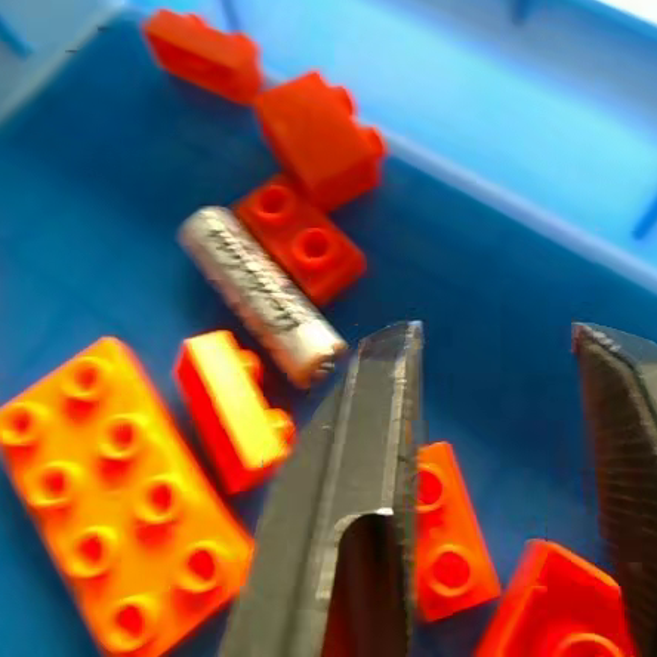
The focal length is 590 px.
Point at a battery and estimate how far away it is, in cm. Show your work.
Location: (302, 342)
Opposite edges: (237, 313), (284, 273)
Span in pixels = sqrt((284 - 237)**2 + (313 - 273)**2) = 62 px
Physical span ~ 1.5 cm
Distance from the camera = focal length * physical span / span in pixels = 590 * 1.5 / 62 = 14.3 cm
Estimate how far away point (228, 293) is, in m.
0.139
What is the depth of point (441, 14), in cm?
12.0
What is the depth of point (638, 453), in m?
0.068
